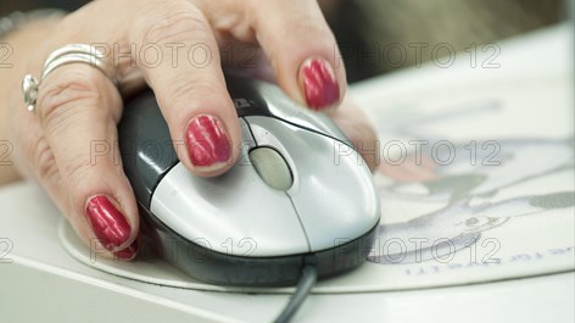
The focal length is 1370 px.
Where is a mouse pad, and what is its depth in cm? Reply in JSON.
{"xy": [447, 188], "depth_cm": 36.8}
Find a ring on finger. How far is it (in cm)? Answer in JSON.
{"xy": [63, 60], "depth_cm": 37.1}
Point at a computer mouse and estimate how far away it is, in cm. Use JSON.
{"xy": [252, 195], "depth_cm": 31.4}
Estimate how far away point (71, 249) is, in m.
0.34
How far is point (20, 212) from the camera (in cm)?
37.7
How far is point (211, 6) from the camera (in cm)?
37.0
